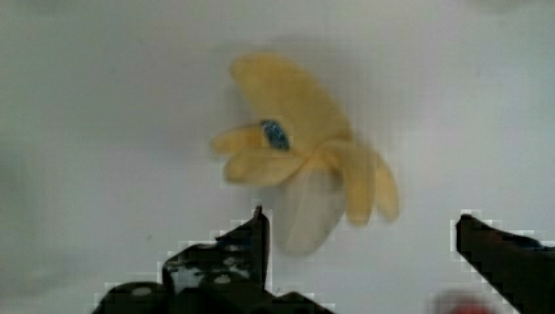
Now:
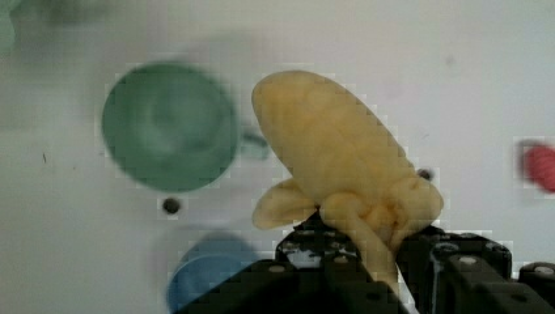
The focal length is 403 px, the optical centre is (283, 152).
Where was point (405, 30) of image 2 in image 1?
out of view
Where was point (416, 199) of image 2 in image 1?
moved
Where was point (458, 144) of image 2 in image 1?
out of view
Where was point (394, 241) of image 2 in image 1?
moved
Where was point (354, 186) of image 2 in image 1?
moved
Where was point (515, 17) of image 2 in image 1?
out of view
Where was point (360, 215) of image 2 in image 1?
moved
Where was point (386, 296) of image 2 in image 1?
on the gripper
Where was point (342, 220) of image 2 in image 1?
moved
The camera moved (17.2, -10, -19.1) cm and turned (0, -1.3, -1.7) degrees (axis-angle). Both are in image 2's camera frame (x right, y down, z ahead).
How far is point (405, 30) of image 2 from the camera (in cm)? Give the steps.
In image 1: out of view, so can't triangulate
Depth by eye: about 45.3 cm
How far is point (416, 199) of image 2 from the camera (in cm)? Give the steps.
In image 1: it moved, so can't triangulate
Depth by eye: about 14.8 cm
